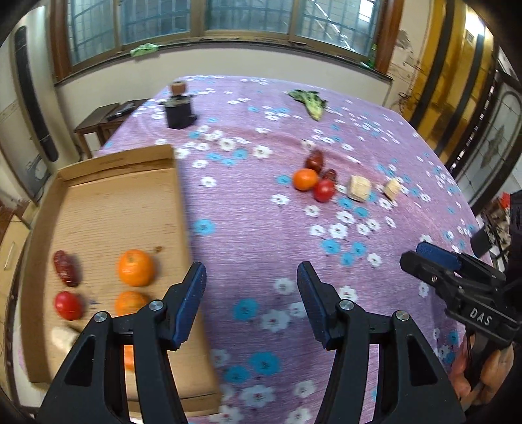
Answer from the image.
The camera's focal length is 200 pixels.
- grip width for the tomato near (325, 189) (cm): 2.7
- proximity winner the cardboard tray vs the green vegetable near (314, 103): cardboard tray
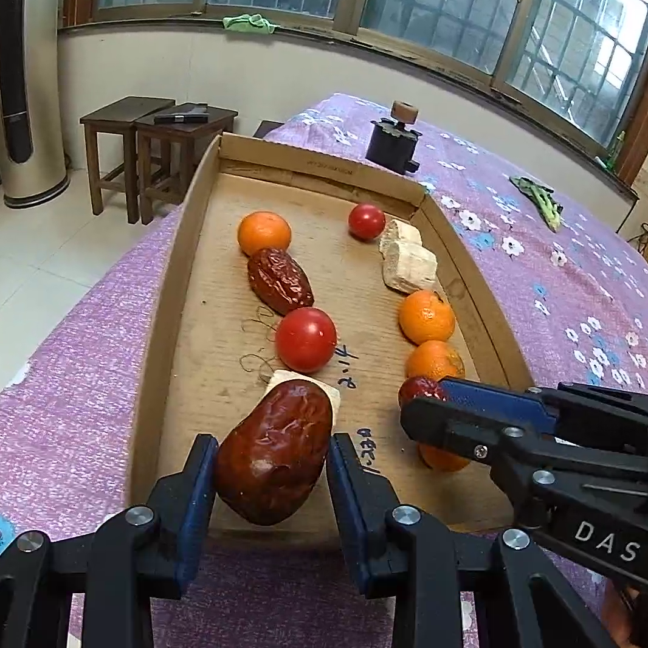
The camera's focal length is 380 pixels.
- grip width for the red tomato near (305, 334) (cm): 2.9
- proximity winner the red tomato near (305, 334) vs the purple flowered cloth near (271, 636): purple flowered cloth
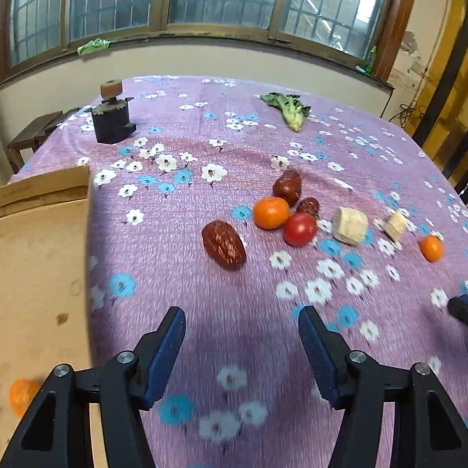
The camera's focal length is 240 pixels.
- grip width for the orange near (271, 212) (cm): 3.3
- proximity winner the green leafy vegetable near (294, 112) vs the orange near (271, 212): orange
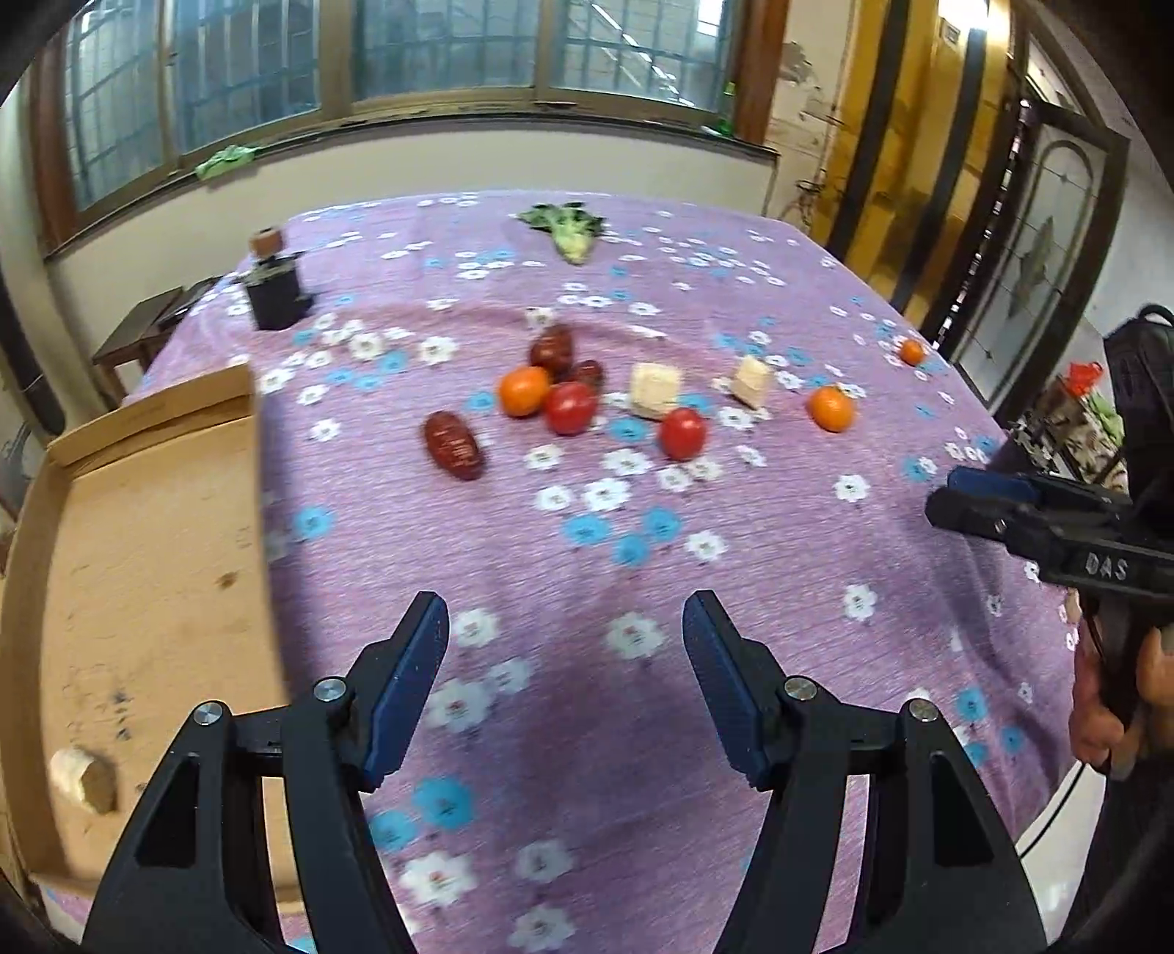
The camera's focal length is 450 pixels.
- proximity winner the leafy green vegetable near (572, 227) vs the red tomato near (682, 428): red tomato
